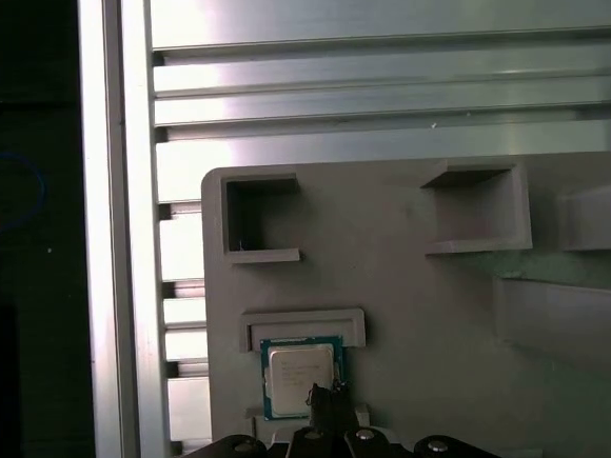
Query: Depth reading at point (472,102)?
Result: About 217 millimetres
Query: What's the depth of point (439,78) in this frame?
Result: About 218 millimetres
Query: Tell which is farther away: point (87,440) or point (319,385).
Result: Point (87,440)
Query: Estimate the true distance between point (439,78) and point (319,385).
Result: About 166 millimetres
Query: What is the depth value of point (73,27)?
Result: About 1098 millimetres
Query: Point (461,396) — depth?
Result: About 200 millimetres
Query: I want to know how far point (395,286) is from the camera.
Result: About 203 millimetres
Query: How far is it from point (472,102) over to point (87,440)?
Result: About 1198 millimetres
